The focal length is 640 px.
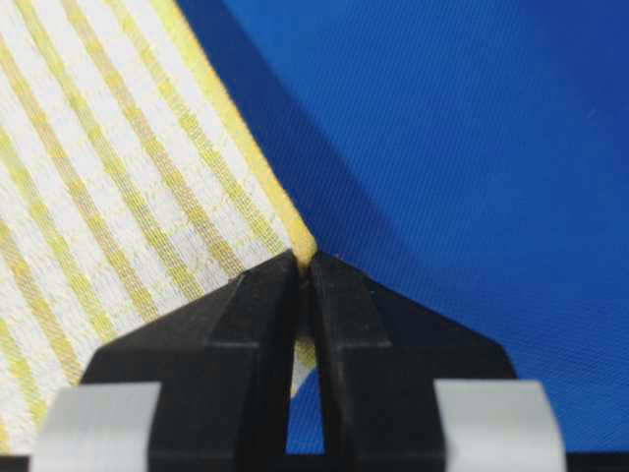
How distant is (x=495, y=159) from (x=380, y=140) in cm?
3.2

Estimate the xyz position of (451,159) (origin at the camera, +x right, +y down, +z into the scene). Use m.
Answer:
(0.039, -0.024, 0.176)

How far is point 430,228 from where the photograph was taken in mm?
173

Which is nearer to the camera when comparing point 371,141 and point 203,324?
point 203,324

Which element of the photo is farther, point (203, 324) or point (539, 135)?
point (539, 135)

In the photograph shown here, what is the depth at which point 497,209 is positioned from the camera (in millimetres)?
173

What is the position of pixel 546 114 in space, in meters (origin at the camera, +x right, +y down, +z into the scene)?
(0.066, -0.036, 0.177)

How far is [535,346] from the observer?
0.165m

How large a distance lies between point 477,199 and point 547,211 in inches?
0.75

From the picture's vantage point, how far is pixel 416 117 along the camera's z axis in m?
0.179

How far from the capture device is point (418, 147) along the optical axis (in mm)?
177

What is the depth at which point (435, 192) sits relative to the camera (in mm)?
175

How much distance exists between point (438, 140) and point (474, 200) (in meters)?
0.019

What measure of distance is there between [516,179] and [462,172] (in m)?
0.015

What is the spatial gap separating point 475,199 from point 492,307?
30 millimetres

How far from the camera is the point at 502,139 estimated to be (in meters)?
0.177

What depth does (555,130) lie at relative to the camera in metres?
0.177

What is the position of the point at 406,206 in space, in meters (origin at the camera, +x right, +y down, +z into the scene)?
(0.026, -0.010, 0.174)

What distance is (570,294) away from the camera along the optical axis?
0.167 meters
